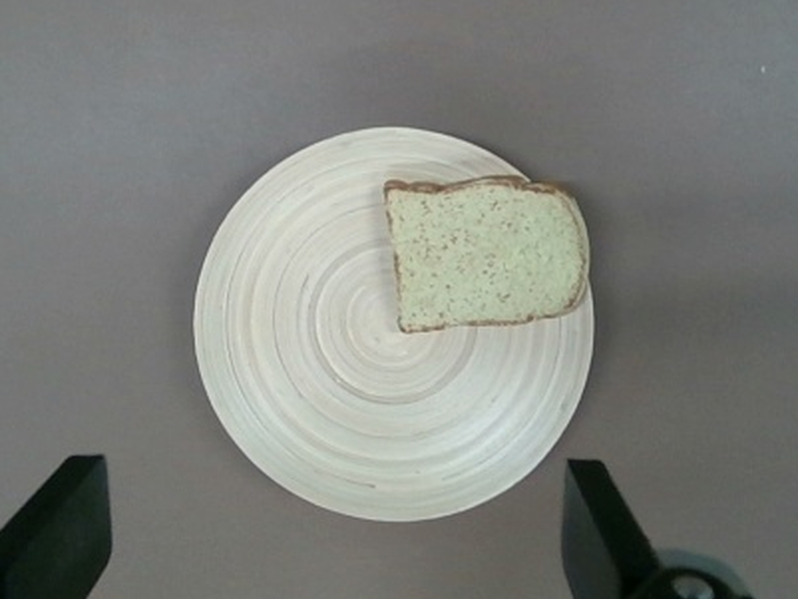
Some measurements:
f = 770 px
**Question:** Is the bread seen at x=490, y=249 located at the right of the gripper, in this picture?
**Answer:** yes

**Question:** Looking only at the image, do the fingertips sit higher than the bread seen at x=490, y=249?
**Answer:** No.

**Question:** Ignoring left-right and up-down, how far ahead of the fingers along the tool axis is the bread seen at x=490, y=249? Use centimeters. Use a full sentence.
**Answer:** Measured along the approach axis, the fingertips are short of the bread seen at x=490, y=249 by 40.4cm.

